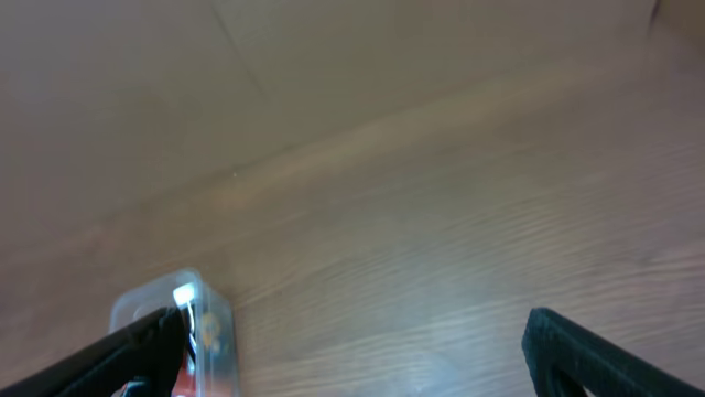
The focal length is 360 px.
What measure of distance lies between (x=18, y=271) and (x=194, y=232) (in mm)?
430

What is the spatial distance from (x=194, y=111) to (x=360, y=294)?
396 millimetres

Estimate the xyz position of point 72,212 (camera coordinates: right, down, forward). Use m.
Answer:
(-0.555, 0.030, 0.709)

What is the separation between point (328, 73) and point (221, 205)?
0.333 metres

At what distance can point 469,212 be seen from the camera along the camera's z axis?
54.5cm

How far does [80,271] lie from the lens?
0.703 metres

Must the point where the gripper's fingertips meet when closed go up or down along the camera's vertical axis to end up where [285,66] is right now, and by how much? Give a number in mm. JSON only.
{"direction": "up", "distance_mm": 235}

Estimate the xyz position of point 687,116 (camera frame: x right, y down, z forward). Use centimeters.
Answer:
(50.9, -12.1, 53.3)

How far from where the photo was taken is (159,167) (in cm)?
65.9

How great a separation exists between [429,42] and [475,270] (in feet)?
1.154

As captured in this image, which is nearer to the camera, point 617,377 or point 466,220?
point 617,377

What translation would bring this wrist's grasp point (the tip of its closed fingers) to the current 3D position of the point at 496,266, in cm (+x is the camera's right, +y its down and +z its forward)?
(20.1, 5.9, 39.1)

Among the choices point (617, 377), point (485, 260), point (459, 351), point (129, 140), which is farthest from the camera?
point (129, 140)

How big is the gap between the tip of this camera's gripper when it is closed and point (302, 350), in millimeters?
441

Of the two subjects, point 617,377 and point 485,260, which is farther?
point 485,260

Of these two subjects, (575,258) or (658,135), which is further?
(658,135)

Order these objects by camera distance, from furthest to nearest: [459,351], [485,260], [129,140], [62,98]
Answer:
[129,140] → [62,98] → [485,260] → [459,351]

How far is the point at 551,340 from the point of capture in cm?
8.1

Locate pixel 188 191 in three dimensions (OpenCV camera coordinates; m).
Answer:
(-0.324, -0.012, 0.719)

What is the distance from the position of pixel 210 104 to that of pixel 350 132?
0.808 ft

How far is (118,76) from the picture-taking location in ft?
1.697

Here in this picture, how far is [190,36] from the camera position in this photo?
492 mm

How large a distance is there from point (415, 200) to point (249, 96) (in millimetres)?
319

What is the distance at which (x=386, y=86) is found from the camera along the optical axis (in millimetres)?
605

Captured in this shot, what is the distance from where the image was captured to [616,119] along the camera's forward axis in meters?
0.568

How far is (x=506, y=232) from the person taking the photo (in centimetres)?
51.0

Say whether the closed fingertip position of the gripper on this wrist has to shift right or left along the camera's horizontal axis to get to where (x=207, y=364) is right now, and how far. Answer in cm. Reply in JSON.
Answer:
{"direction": "left", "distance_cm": 18.2}
